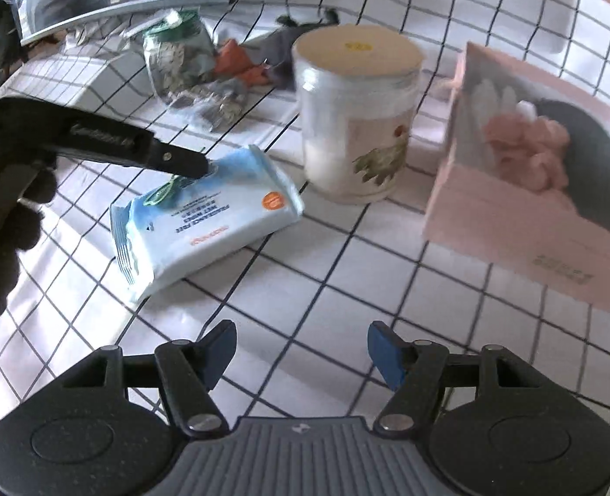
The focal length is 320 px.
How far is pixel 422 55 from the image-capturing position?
145 mm

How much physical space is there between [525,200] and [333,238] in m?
0.12

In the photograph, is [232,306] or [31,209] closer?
[31,209]

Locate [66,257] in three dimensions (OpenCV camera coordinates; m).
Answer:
(-0.196, 0.008, 0.215)

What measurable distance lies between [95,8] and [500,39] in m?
0.57

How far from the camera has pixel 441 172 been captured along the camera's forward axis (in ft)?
0.55

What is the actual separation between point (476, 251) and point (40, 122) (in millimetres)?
241

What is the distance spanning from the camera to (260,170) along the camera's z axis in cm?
21.9

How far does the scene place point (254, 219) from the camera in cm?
19.6

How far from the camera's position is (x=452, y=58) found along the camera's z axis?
0.907 ft

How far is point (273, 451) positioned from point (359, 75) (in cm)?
15.0

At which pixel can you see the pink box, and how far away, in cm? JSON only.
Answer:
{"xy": [537, 199], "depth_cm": 13.3}

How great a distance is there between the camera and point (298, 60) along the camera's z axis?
0.493 feet

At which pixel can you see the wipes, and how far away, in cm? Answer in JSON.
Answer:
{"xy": [209, 221], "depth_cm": 19.6}

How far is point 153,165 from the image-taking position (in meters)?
0.17

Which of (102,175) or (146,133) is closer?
(146,133)

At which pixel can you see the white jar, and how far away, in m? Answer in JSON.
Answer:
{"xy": [358, 116], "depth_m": 0.156}

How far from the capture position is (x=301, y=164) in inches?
9.57

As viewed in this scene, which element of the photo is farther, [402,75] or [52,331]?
[52,331]

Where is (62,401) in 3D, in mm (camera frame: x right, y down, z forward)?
(-53, 34, 50)
